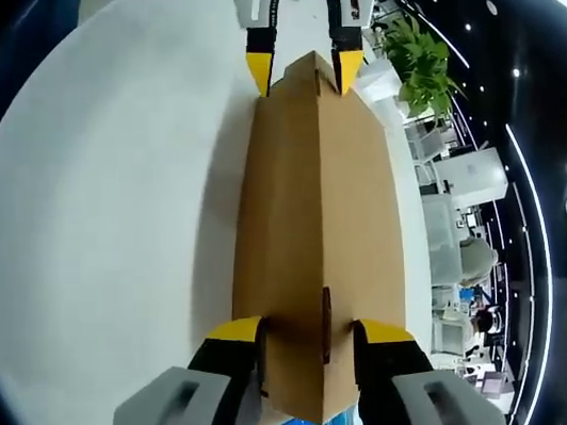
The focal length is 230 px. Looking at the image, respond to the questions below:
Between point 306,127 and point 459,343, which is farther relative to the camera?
point 459,343

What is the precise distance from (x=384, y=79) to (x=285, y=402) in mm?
807

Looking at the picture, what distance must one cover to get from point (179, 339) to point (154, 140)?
0.501 ft

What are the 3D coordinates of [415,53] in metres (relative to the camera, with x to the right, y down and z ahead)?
(0.369, -0.469, 0.447)

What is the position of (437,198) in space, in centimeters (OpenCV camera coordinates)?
(80.1, -8.0, 98.0)

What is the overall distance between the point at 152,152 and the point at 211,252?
0.305 ft

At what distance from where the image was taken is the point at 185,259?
15.5 centimetres

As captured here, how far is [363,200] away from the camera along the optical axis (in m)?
0.159

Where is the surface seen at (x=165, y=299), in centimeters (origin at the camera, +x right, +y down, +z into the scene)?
(-8.4, 6.1, 13.5)

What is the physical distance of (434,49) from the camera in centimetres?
42.4

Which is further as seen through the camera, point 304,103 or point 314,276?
point 304,103

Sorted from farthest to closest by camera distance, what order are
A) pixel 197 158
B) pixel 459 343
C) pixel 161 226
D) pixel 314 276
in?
1. pixel 459 343
2. pixel 197 158
3. pixel 161 226
4. pixel 314 276

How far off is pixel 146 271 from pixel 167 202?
0.053 m

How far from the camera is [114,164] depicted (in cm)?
12.6

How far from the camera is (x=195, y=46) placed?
0.193 m

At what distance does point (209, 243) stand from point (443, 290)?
3122 mm

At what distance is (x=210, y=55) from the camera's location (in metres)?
0.207

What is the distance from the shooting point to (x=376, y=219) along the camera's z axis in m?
0.168

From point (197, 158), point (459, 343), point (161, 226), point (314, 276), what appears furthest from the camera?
point (459, 343)

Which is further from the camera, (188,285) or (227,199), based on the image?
(227,199)

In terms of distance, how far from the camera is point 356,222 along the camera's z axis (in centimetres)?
14.2

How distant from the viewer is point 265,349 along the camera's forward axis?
0.114m

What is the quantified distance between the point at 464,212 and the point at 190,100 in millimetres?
5930
